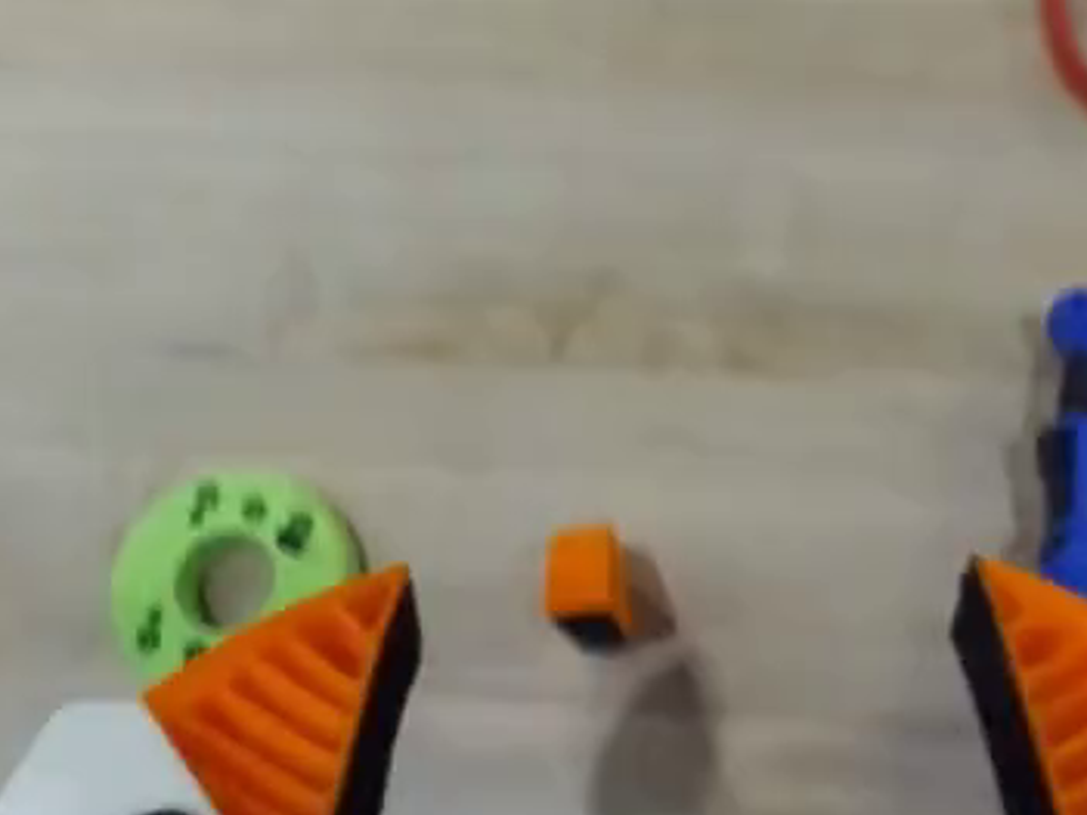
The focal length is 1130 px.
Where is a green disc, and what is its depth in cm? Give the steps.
Location: (255, 506)
Edges: (113, 612), (324, 500)
Size in the image = sqrt((324 - 113)**2 + (612 - 500)**2) = 239 px
Physical size ~ 8.6 cm
Distance = focal length * physical size / size in the image = 1130 * 8.6 / 239 = 40.7 cm
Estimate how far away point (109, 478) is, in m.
0.45
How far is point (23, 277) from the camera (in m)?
0.48
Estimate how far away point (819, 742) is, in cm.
41.0
